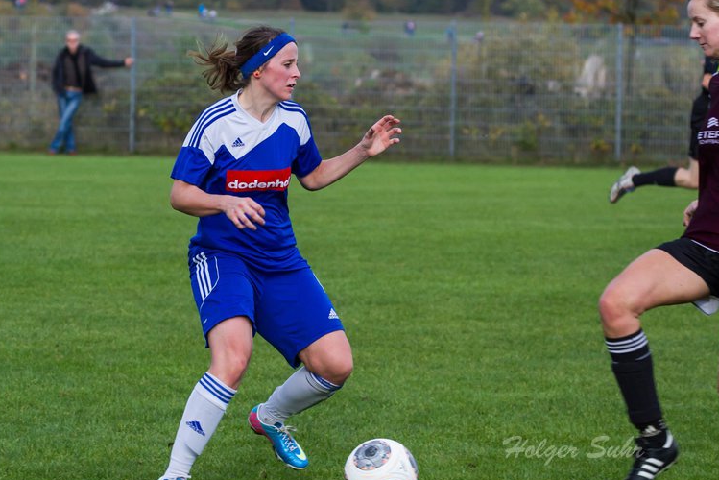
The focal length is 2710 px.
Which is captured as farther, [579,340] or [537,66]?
[537,66]

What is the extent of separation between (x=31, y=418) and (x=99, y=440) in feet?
2.44

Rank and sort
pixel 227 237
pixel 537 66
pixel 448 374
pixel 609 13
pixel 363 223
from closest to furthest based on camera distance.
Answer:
pixel 227 237 → pixel 448 374 → pixel 363 223 → pixel 537 66 → pixel 609 13

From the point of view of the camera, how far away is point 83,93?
50169 mm

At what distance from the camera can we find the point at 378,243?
25.0 m

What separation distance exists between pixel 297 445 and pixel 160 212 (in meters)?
18.2

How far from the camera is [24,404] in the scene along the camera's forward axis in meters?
12.7

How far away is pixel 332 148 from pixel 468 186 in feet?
36.8

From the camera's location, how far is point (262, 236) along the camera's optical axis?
10.8 metres

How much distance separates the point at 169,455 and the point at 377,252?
12.5 m

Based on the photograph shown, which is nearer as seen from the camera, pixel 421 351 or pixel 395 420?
pixel 395 420

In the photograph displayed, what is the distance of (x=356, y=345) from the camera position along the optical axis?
16.0 metres

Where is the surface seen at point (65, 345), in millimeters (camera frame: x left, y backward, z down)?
(1673, -15420, 599)

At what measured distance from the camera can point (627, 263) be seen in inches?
919

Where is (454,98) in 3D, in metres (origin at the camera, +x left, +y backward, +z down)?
(-1.74, -49.97, -2.60)

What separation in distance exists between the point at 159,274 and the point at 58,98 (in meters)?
29.6

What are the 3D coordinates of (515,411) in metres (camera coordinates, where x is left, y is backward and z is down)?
(-0.74, -12.92, 0.81)

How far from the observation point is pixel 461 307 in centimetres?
1844

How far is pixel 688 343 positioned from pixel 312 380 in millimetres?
6131

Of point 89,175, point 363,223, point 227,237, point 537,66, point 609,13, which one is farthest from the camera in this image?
point 609,13

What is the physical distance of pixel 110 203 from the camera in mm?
31061

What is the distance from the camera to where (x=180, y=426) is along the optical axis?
33.5 feet

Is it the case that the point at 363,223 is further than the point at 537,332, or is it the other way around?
the point at 363,223
